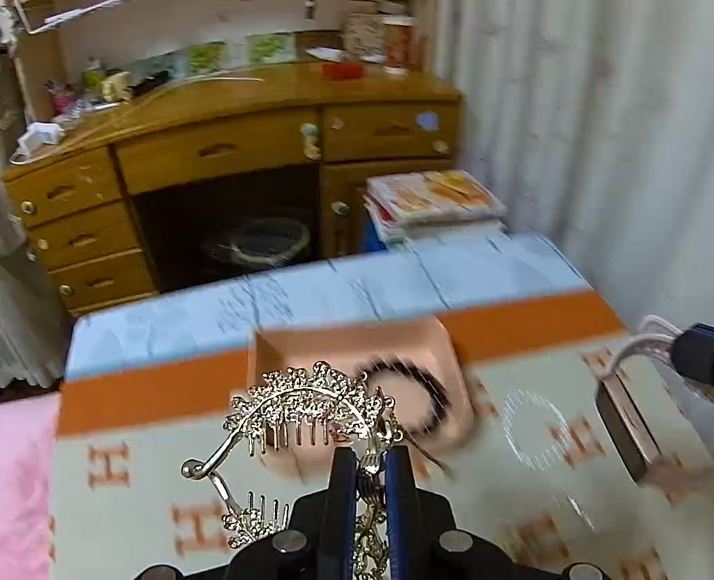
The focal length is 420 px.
1. How much distance separates the camera from point column 586, row 142?
Somewhere near 630 millimetres.
2. is point column 99, row 222 nearer to camera compared to point column 84, row 433
(yes/no)
No.
3. Check which of point column 575, row 548 and point column 111, row 485 is farther from the camera.
The farther one is point column 111, row 485.
4. Could you work out the distance between point column 658, row 496 and point column 575, row 548?
Roughly 112 millimetres in a straight line.
5. Find the real distance, not the image one, between point column 586, row 142 and point column 111, row 485.
Estimated: 829 millimetres.
6. What's the camera depth reading for point column 177, row 59?
Close to 1167 millimetres.
7. Tell me how far into the scene point column 658, row 496 sits, measured from the camera.
Somewhere near 286 millimetres.
8. For the log: distance between point column 99, row 222 and point column 177, row 59?
Looks like 641 millimetres.
